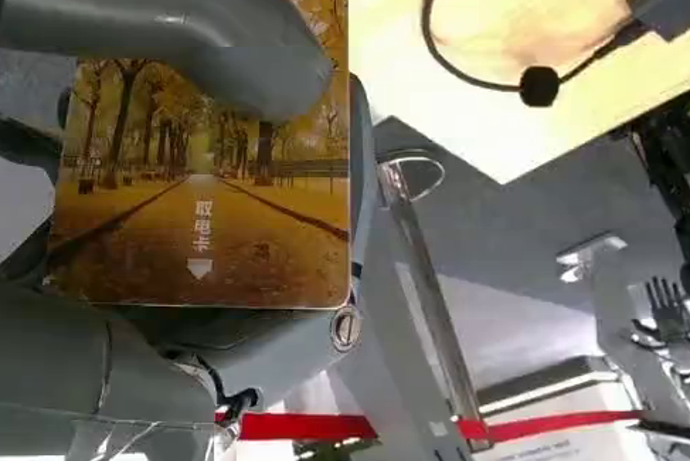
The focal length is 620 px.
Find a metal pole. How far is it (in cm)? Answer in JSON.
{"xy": [394, 186], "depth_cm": 207.1}
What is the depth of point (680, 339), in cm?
166.4
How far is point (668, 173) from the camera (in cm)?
188.5
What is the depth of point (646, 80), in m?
0.435
